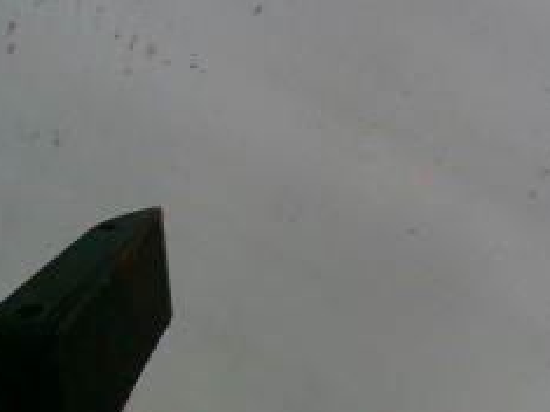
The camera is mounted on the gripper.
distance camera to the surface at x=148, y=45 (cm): 27
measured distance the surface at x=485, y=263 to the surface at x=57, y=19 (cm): 26
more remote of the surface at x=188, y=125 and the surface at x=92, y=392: surface at x=188, y=125
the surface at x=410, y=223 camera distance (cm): 25
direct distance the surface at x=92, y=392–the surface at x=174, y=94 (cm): 22
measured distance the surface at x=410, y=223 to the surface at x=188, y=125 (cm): 13
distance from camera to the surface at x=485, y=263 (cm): 24
